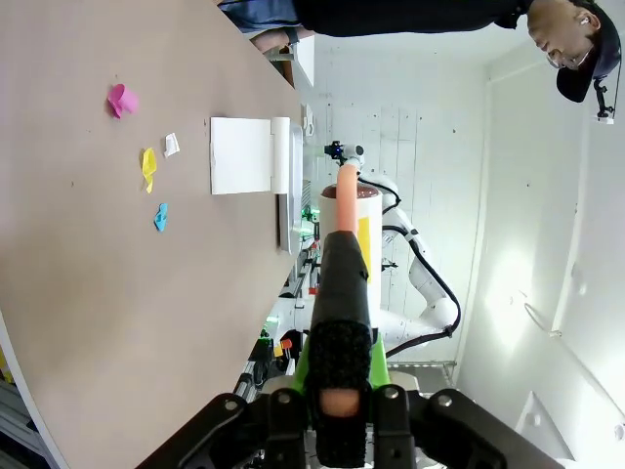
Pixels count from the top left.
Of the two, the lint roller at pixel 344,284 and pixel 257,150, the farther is pixel 257,150.
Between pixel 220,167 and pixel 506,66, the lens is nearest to pixel 220,167.
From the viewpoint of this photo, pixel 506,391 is 2.9 m away.
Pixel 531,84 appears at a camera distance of 2.4 m.
